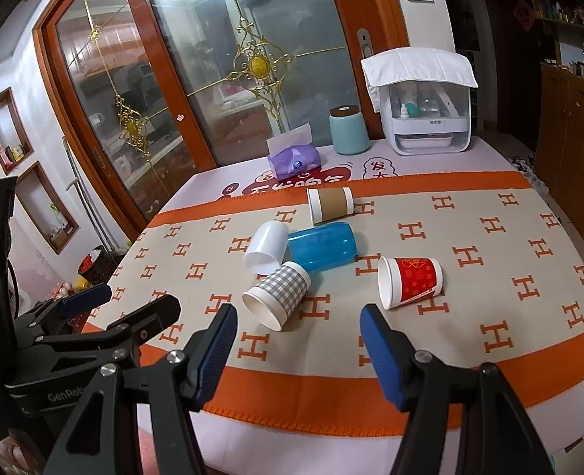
**Question:** What depth would a depth sensor at the camera report for the surface at <267, 316> (inches)? Roughly is fine.
**Answer:** Roughly 14 inches.

**Question:** Compute the depth of the surface at <146, 414> in camera coordinates. I need it in inches. Roughly is fine.
**Answer:** Roughly 10 inches.

**Question:** between the surface at <506, 233> and the surface at <186, 404> which is further from camera
**Answer:** The surface at <506, 233>.

**Question:** Which of these is closer to the viewer: the surface at <199, 345> or the surface at <202, 439>?
**Answer:** The surface at <199, 345>.

**Question:** Along the viewing direction, how far away is the surface at <466, 218> (inches)? Roughly is fine.
**Answer:** Roughly 15 inches.

**Question:** What distance is there between the surface at <146, 414> and the surface at <506, 233> (inches)? Roughly is fine.
**Answer:** Roughly 27 inches.

